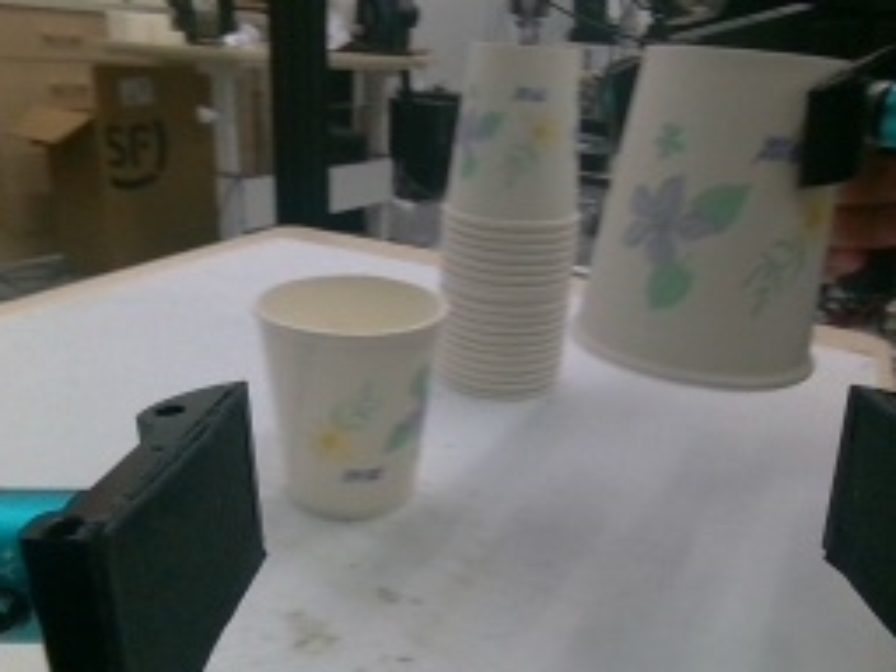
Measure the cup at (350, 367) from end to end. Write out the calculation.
Actual size ~ 9.9 cm
Edge pixels: (350, 278), (350, 516)
Size in pixels = 516 - 278 = 238 px
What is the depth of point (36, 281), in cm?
234.7
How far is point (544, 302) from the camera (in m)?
0.391
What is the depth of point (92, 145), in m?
2.216
